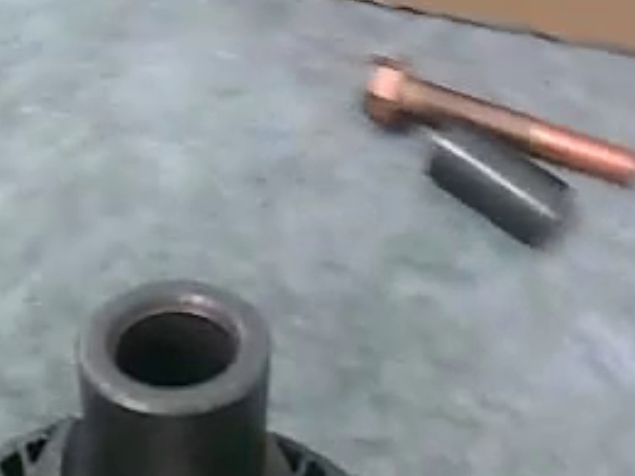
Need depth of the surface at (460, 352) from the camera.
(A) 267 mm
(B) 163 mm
(A)
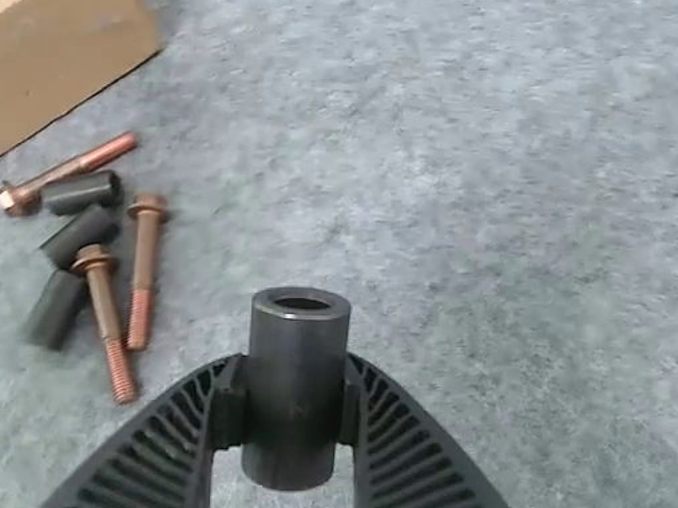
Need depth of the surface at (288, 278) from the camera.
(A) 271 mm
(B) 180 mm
(A)
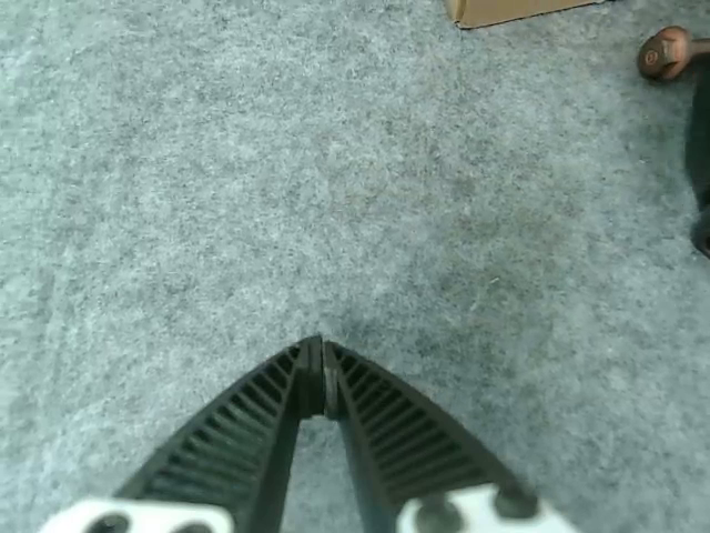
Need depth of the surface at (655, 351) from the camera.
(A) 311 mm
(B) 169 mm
(B)
